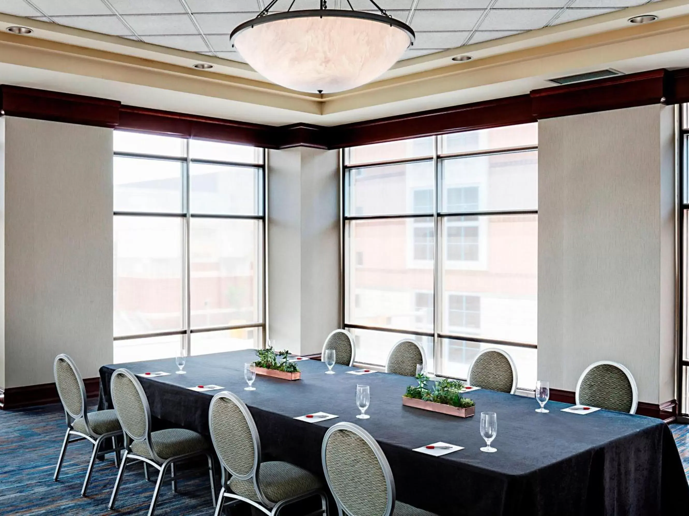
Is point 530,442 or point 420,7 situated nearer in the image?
point 530,442

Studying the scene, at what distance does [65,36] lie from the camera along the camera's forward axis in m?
5.99

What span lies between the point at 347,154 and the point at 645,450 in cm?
652

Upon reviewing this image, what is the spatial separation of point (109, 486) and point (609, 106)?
542 centimetres

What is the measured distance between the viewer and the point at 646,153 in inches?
243

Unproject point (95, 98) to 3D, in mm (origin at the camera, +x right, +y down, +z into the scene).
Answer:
(-2712, -1735, 7367)

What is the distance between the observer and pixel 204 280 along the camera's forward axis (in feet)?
29.1

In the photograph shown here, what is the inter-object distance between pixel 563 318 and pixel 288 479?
4.03 metres

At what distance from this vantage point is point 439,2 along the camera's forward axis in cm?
527

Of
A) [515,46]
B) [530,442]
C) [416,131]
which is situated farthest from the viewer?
[416,131]

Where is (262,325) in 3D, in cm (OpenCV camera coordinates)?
(-115, 95, 951)

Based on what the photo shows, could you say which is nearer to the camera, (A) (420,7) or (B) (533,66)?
(A) (420,7)

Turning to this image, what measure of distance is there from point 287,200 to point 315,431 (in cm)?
585

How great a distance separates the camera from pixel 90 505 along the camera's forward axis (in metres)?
4.39

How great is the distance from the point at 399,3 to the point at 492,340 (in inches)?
158

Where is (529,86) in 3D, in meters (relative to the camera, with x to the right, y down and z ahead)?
(1.86, -1.72, 6.79)

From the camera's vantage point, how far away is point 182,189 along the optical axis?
8.60m

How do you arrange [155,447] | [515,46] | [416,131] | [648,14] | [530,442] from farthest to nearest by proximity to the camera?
[416,131] → [515,46] → [648,14] → [155,447] → [530,442]

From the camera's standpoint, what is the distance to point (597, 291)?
6.48m

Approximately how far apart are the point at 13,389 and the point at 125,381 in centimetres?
349

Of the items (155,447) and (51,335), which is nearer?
(155,447)

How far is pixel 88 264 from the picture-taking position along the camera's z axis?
743cm

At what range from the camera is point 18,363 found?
6967 mm
